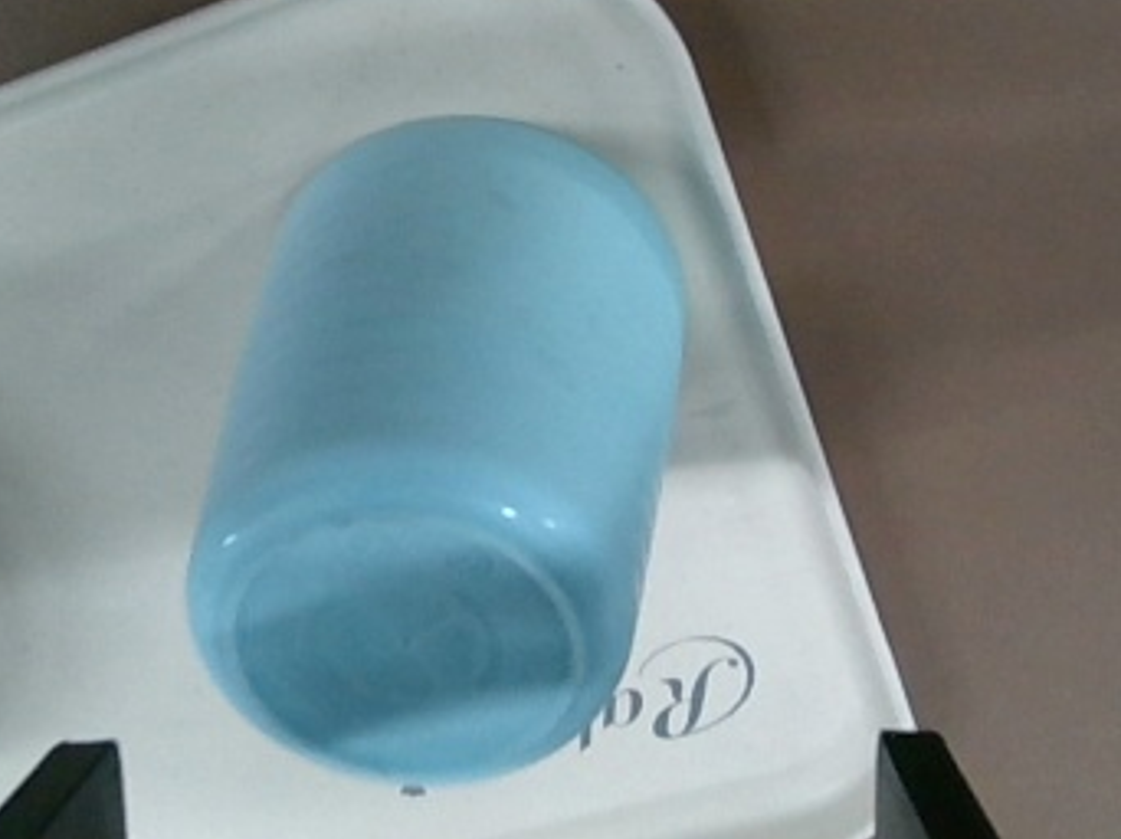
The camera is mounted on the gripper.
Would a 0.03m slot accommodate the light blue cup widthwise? No
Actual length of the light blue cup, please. 0.101m.
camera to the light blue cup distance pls I'd estimate 0.142m.
